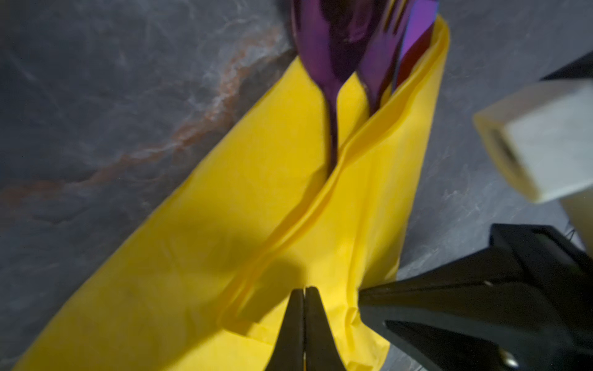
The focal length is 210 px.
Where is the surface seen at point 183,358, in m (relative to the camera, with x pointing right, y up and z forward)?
(-0.048, -0.067, 0.085)

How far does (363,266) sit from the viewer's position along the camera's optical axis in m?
0.117

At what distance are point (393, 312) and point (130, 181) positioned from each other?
0.126 m

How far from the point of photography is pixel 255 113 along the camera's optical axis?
7.6cm

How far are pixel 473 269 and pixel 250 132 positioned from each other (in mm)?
121

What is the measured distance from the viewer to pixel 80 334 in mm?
67

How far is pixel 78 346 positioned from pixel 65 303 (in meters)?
0.014

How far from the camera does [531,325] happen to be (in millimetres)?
75

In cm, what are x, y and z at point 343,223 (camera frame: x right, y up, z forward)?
(2.2, -1.9, 10.6)

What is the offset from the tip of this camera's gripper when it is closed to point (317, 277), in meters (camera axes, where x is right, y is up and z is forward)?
(0.010, 0.006, 0.013)

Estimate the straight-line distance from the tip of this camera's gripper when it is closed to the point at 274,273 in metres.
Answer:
0.017

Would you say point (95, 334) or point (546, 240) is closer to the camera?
point (95, 334)

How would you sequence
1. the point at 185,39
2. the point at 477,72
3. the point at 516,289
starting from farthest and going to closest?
the point at 477,72 → the point at 516,289 → the point at 185,39

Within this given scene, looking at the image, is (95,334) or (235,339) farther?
(235,339)

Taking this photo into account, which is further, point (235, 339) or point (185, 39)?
point (235, 339)

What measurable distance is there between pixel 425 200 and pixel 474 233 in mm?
103

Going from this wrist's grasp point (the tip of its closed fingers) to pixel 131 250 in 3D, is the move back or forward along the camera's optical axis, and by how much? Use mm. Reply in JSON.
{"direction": "back", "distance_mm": 25}

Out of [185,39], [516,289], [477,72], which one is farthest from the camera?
[477,72]

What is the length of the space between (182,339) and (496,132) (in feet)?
0.454

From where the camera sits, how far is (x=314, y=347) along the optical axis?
0.062 m

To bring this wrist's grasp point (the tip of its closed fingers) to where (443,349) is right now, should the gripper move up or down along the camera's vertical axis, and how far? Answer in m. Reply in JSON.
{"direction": "down", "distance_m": 0.028}

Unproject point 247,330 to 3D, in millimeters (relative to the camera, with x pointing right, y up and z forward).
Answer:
(-25, -64, 97)

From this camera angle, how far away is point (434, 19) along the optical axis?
9.9cm

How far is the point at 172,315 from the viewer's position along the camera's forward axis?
79 mm

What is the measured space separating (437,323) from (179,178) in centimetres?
12.2

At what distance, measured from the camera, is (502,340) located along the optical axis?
7.9cm

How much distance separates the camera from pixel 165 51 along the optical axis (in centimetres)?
6.1
